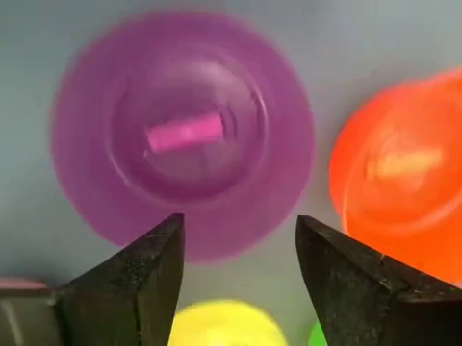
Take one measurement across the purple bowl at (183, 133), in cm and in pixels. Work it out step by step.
Real size: about 15.6 cm
Edges: (55, 103), (310, 162)
Size in the image = sqrt((310 - 55)^2 + (162 - 103)^2) = 262 px
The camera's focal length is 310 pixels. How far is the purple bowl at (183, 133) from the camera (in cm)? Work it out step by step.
Distance = focal length * real size / size in the image = 310 * 15.6 / 262 = 18.5 cm
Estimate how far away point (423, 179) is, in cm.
20.1
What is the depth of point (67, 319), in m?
0.036
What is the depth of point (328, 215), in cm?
20.9
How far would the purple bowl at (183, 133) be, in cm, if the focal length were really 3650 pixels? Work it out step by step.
Distance = focal length * real size / size in the image = 3650 * 15.6 / 262 = 217.3 cm
